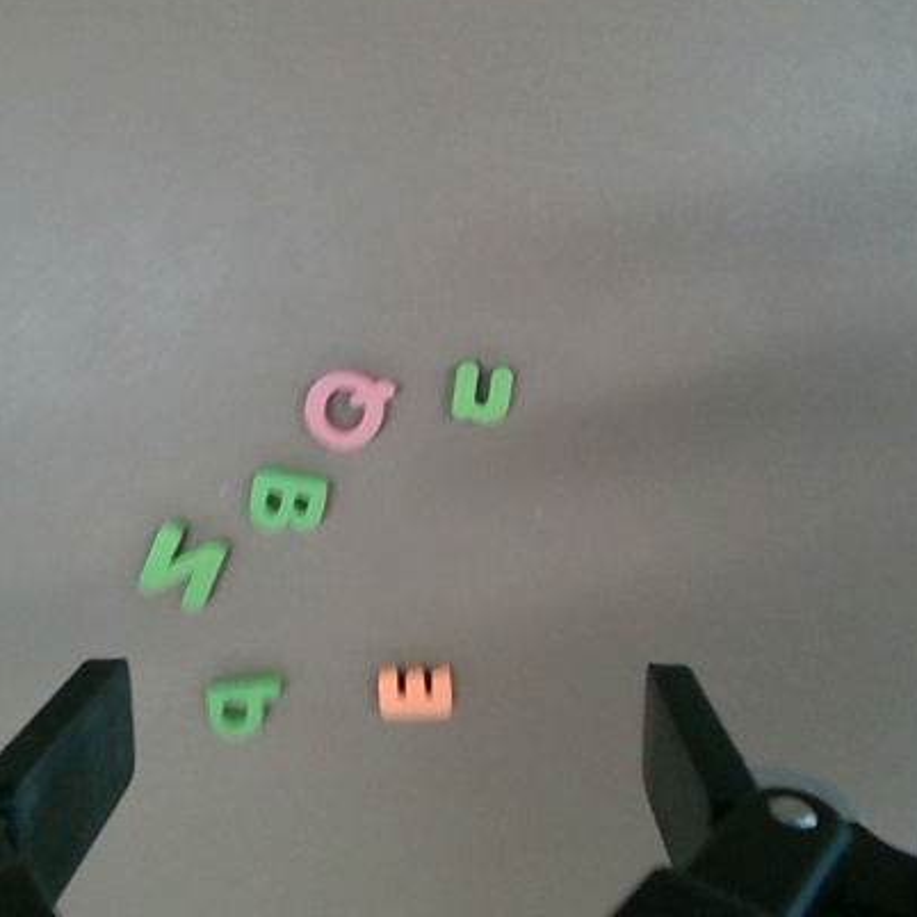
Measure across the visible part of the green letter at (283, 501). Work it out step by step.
True size ≈ 3.1 cm
Opposite edges: (252, 498), (325, 507)
Apparent size = √((325 - 252)² + (507 - 498)²) = 74 px
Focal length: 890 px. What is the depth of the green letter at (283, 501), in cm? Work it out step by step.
Distance from the camera = focal length × true size / apparent size = 890 × 3.1 / 74 = 37.3 cm
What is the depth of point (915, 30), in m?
0.360
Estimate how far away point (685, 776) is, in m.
0.124
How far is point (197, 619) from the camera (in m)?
0.392
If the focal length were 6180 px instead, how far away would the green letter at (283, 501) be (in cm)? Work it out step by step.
Distance from the camera = focal length × true size / apparent size = 6180 × 3.1 / 74 = 258.9 cm
